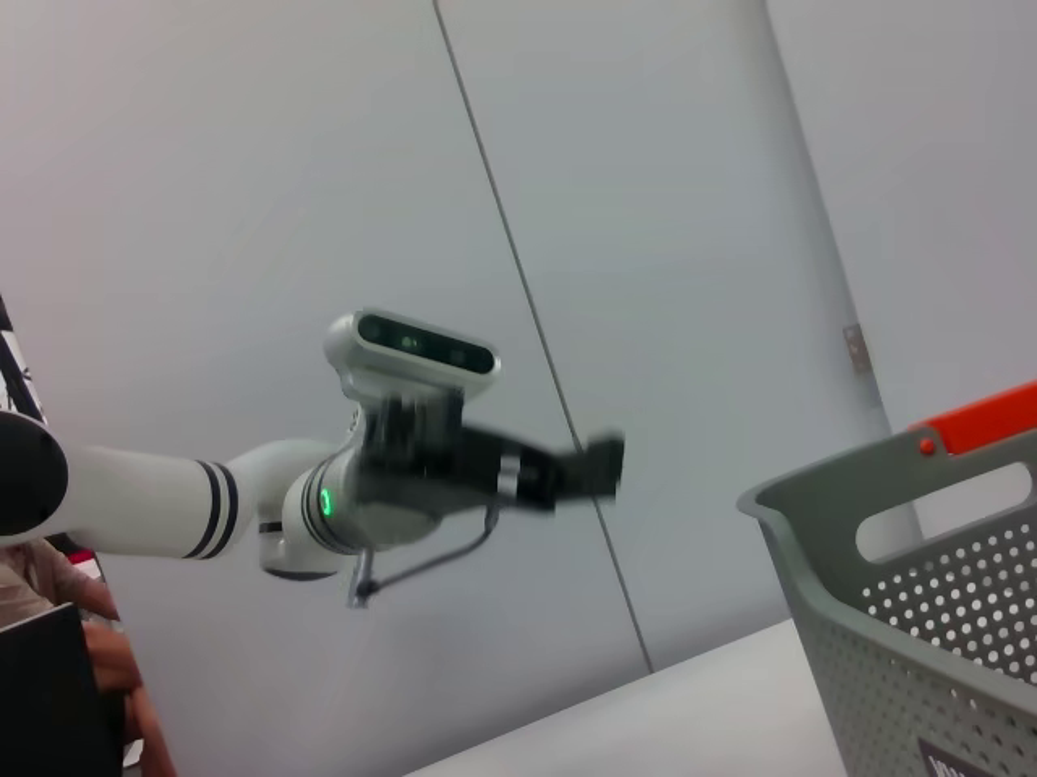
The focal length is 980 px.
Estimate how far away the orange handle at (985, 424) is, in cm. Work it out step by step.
Real span: about 2.4 cm
Opposite edges: (977, 401), (991, 442)
Apparent span = sqrt((991 - 977)^2 + (442 - 401)^2) = 43 px
Depth = focal length * real span / apparent span = 980 * 2.4 / 43 = 54.7 cm
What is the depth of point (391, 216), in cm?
79.8
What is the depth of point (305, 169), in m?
0.785
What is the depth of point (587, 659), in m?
0.852
